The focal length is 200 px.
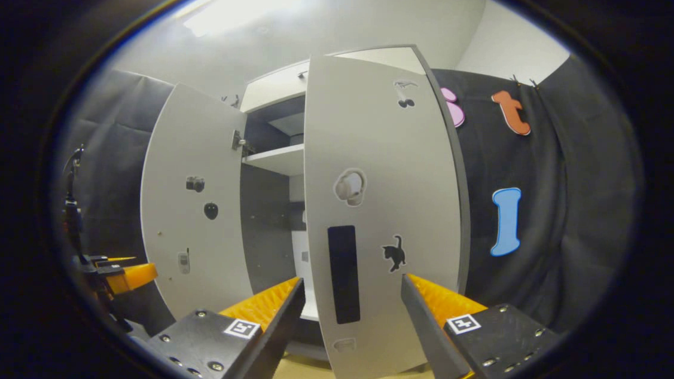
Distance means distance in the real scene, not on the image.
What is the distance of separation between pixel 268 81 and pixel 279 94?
98 mm

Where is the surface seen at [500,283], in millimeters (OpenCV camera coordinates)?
(719, 461, 511)

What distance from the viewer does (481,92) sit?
57.5cm

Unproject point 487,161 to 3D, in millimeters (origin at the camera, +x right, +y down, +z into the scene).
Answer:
(577, -133, 569)

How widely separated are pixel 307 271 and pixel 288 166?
437 millimetres

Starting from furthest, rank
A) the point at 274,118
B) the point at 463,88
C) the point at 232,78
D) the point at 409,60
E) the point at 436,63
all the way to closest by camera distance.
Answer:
1. the point at 436,63
2. the point at 232,78
3. the point at 463,88
4. the point at 274,118
5. the point at 409,60

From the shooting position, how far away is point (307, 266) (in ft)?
2.15

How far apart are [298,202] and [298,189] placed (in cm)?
5.5

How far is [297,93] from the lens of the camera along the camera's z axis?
417mm

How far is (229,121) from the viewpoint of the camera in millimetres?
397

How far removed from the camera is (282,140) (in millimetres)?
654

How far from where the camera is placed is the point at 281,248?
59.3 centimetres

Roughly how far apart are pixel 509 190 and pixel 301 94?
32.16 inches

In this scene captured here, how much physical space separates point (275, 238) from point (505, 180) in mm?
887

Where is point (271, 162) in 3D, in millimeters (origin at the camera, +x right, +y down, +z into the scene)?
(-185, -87, 517)

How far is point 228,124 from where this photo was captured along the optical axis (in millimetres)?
396

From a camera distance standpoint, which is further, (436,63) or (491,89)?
(436,63)

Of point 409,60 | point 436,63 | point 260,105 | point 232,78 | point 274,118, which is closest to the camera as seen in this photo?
point 409,60

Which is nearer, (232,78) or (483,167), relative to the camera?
(483,167)

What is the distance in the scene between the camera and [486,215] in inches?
22.30

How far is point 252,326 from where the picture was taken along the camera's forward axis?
6.6cm

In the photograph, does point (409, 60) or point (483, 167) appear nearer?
point (409, 60)

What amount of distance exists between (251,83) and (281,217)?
20.34 inches
